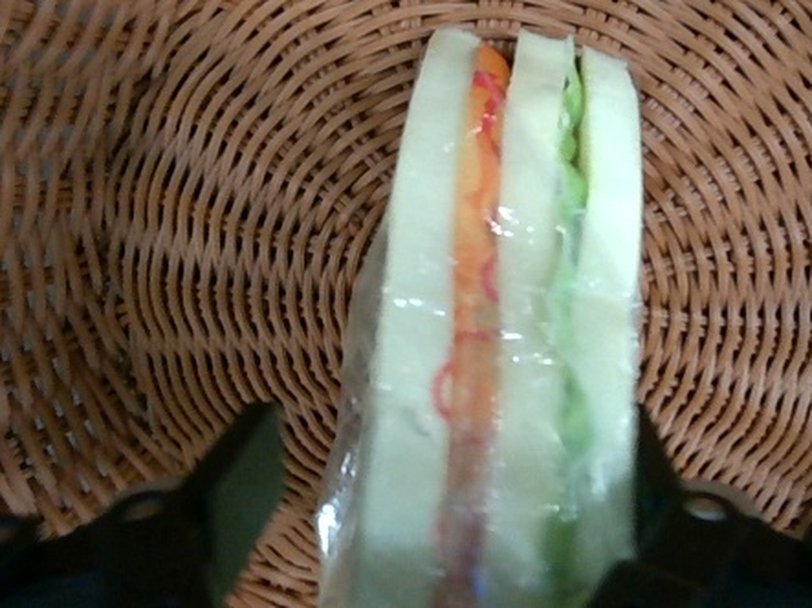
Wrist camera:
vertical distance from gripper axis to the sandwich near (501, 356) (tool frame)? Use a full sentence.
According to the wrist camera, the sandwich near (501, 356) sits relative to the claw's center line at 3.1 cm up.
How far to the left or right of where the gripper is pointing is the sandwich near (501, 356)? Use a full sentence.
Measured sideways from the fingers, the position of the sandwich near (501, 356) is 1.2 cm right.
